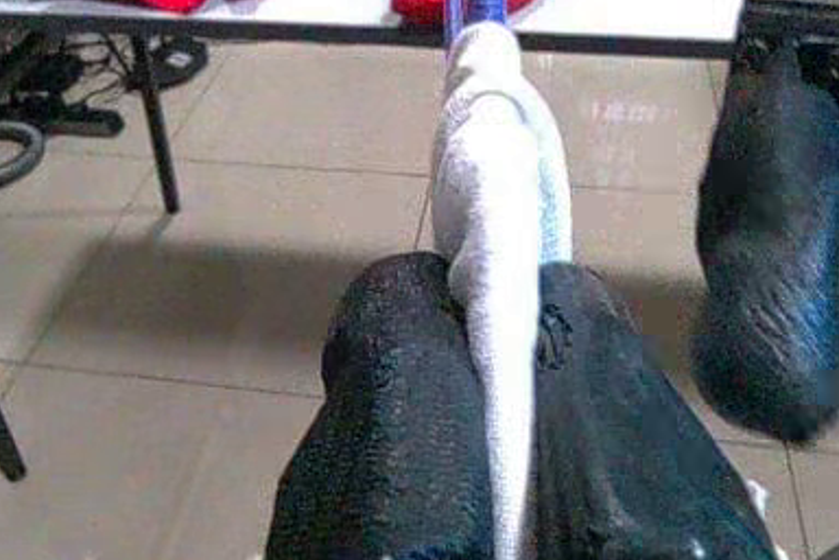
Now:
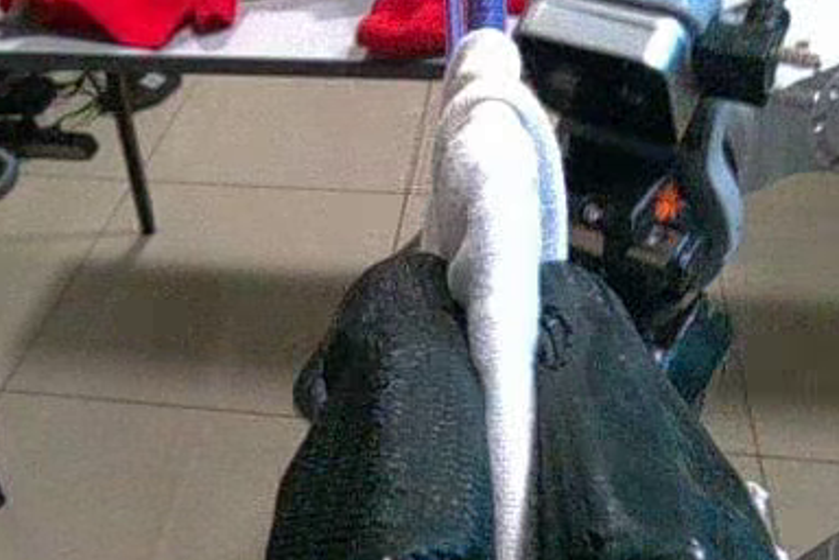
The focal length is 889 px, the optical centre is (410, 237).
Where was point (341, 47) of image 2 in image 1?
[375, 13]
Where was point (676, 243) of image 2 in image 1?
moved
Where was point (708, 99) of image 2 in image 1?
moved
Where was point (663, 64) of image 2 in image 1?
moved
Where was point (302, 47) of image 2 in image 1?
[336, 13]
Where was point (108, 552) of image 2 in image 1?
[127, 526]
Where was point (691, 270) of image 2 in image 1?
moved
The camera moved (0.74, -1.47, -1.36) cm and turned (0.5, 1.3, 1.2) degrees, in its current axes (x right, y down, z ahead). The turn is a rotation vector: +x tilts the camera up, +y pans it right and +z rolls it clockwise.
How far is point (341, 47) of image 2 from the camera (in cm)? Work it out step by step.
Match in image 1: (375, 13)
Lens distortion: small
With the camera's turn undone = (375, 13) rotated by (-0.5, -1.3, -1.2) degrees = (350, 22)
Disparity in y = 22 - 47 = -25 px
Pixels from centre = 22 - 237 = -215 px
Depth = (focal length · move down - pixels from centre · move ahead) / disparity = (889 · (-1.47) - (-215) · (-1.36)) / (-25) = (-1306.83 - 292.4) / (-25) = -1599.23 / (-25) = 64.0 cm
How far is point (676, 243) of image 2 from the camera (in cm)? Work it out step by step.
Match in image 1: it moved, so can't triangulate
Depth by eye ≈ 25.4 cm
